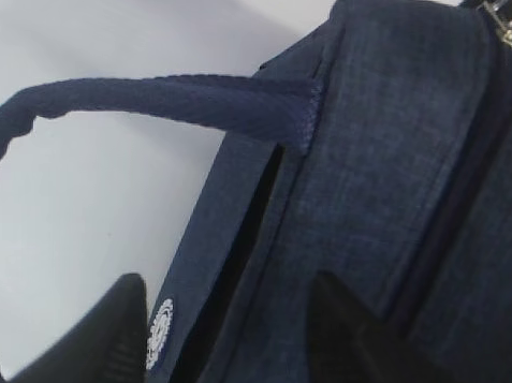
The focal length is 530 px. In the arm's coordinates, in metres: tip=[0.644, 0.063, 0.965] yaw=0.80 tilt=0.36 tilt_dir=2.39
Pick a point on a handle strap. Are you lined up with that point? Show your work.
Handle strap: pixel (273, 111)
Spot straight below the gripper: (228, 314)
Offset right in the image ~ 0.011 m
Offset up in the image ~ 0.049 m
Image right, in the arm's axes = (cos(yaw), sin(yaw)) = (cos(0.80), sin(0.80)) = (0.697, 0.717)
Image up, in the arm's axes = (-sin(yaw), cos(yaw)) = (-0.717, 0.697)
Move = offset right * image right + offset up * image up = 0.011 * (0.697, 0.717) + 0.049 * (-0.717, 0.697) = (-0.027, 0.042) m
Goal = tip + move = (0.644, 0.063) + (-0.027, 0.042) = (0.617, 0.105) m
Distance to move = sqrt((-0.027)**2 + 0.042**2) = 0.050 m
Lined up (within 0.02 m)? 0.050 >= 0.02, so no
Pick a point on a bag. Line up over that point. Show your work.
Bag: pixel (386, 159)
Spot straight below the gripper: (228, 314)
Offset right in the image ~ 0.038 m
Offset up in the image ~ 0.038 m
Image right, in the arm's axes = (cos(yaw), sin(yaw)) = (cos(0.80), sin(0.80)) = (0.697, 0.717)
Image up, in the arm's axes = (-sin(yaw), cos(yaw)) = (-0.717, 0.697)
Move = offset right * image right + offset up * image up = 0.038 * (0.697, 0.717) + 0.038 * (-0.717, 0.697) = (-0.001, 0.054) m
Goal = tip + move = (0.644, 0.063) + (-0.001, 0.054) = (0.643, 0.117) m
Distance to move = sqrt((-0.001)**2 + 0.054**2) = 0.054 m
Already lined up (within 0.02 m)? 0.054 >= 0.02, so no
